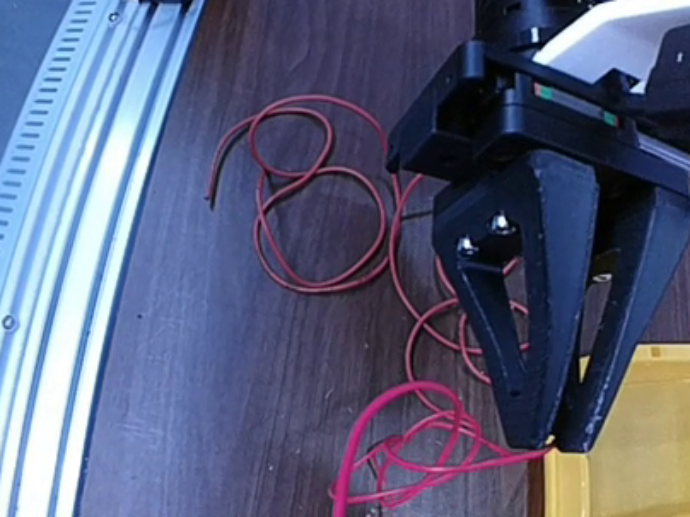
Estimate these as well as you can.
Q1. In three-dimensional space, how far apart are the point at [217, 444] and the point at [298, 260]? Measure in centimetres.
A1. 13.2 centimeters.

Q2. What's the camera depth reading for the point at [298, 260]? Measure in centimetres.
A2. 38.6 centimeters.

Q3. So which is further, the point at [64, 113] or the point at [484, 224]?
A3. The point at [64, 113].

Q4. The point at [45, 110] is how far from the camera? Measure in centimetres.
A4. 41.5 centimeters.

